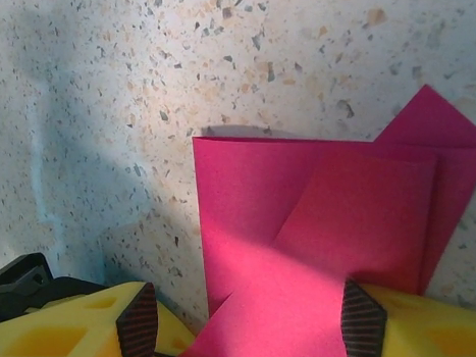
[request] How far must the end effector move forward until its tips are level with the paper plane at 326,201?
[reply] 0.8cm.
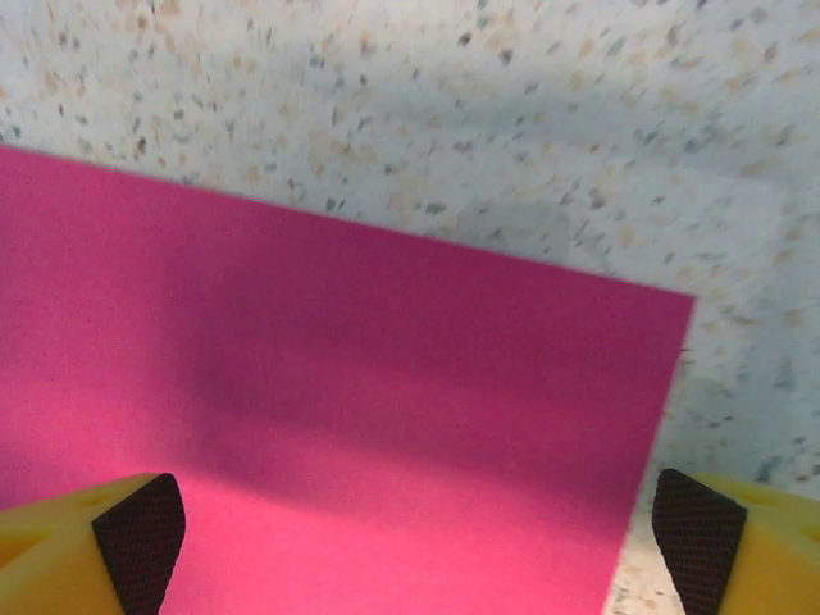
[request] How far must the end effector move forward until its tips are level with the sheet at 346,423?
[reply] 1.6cm.
